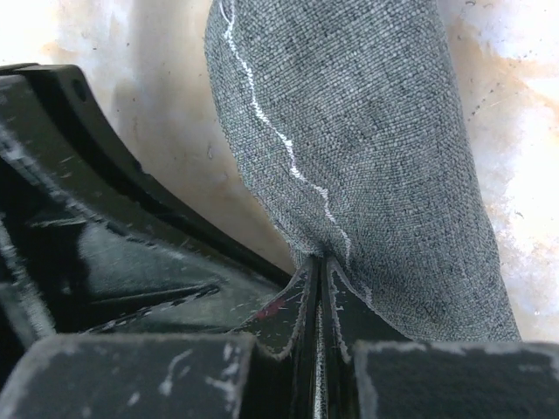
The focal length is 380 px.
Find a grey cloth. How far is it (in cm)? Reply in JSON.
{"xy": [332, 73], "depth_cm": 10.1}
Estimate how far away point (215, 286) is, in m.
0.13
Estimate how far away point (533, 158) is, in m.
0.12
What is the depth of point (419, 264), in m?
0.12
